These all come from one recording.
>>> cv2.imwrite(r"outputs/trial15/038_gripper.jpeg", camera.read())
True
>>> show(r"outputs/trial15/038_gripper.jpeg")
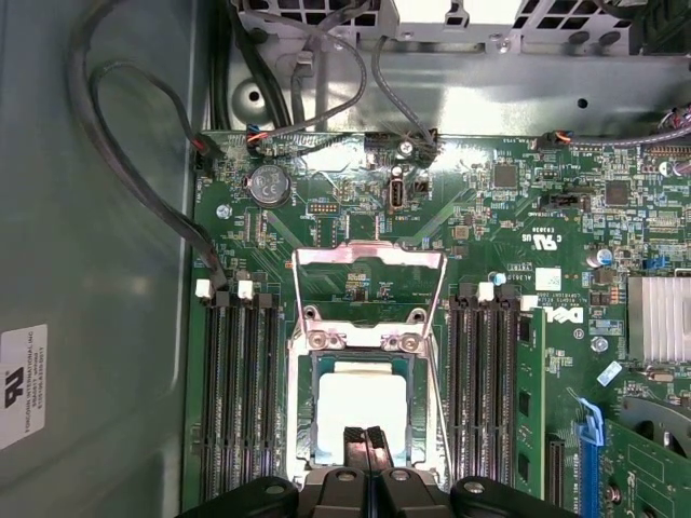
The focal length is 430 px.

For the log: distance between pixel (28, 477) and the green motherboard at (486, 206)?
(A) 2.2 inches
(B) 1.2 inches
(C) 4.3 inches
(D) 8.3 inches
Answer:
D
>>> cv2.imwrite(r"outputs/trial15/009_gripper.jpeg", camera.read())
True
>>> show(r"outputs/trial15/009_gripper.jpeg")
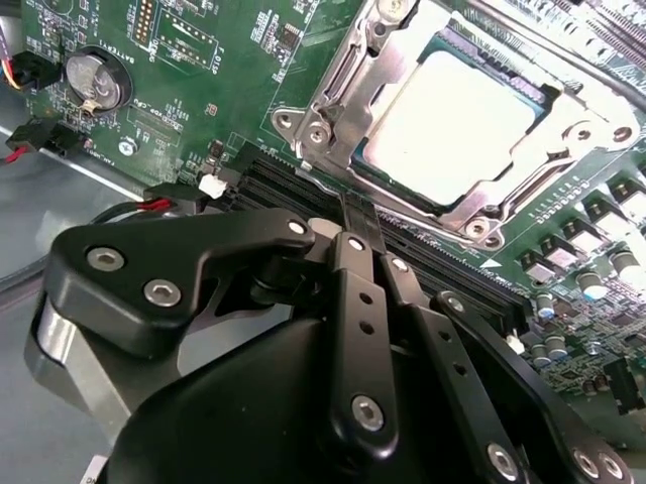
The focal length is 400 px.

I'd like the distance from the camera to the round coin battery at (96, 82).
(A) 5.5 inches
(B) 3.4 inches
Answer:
A
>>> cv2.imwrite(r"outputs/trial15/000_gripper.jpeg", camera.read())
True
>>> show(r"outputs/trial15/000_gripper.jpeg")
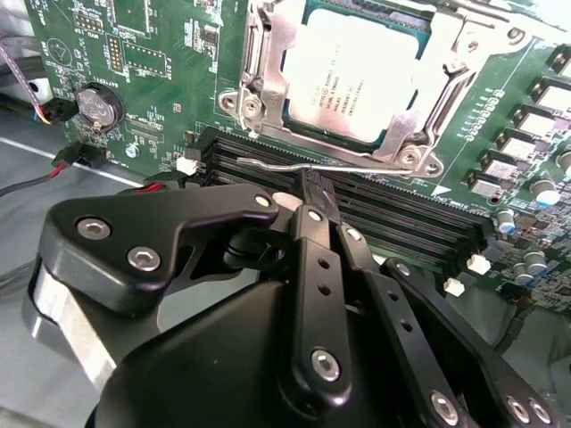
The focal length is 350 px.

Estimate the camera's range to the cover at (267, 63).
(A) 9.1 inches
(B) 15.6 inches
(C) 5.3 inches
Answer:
C
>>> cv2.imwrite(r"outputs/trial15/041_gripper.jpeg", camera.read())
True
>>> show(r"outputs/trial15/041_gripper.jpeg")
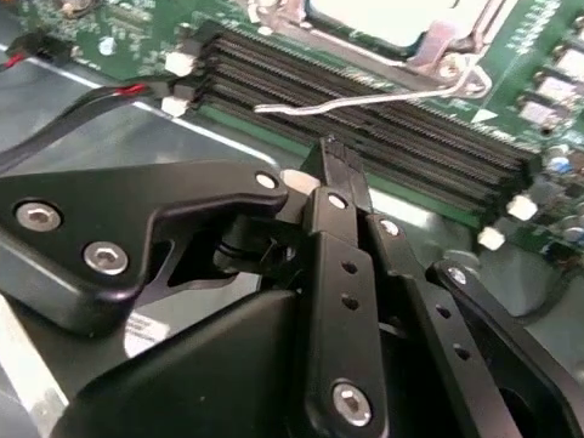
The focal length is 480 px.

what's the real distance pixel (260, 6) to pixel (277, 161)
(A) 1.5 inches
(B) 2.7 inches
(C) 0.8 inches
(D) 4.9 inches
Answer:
B
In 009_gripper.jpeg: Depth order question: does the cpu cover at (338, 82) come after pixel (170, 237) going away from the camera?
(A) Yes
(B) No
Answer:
A
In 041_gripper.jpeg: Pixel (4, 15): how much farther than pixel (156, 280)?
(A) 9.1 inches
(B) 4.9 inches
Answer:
B
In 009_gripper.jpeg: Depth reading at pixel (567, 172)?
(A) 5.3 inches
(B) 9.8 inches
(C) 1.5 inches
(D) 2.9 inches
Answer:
A
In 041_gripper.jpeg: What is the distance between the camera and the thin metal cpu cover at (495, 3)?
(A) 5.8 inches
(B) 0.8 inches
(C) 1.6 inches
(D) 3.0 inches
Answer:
A
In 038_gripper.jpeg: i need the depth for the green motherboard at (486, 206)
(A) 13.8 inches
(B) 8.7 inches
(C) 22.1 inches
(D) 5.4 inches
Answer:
B
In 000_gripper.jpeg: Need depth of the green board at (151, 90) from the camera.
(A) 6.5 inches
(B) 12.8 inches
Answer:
A
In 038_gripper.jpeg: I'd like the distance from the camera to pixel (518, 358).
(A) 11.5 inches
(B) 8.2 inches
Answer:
B
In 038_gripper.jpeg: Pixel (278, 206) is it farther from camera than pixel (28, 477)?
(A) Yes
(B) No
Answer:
A
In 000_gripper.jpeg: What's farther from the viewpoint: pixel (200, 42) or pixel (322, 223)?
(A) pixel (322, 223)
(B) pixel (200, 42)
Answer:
B
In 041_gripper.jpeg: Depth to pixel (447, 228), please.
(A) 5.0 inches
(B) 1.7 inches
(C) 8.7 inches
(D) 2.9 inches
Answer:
C
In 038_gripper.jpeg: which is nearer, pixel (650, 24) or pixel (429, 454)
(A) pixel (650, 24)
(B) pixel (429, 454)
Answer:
A
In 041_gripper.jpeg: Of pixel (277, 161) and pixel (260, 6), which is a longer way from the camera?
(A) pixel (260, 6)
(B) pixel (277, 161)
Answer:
B
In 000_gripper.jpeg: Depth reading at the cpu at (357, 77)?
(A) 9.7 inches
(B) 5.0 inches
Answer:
B
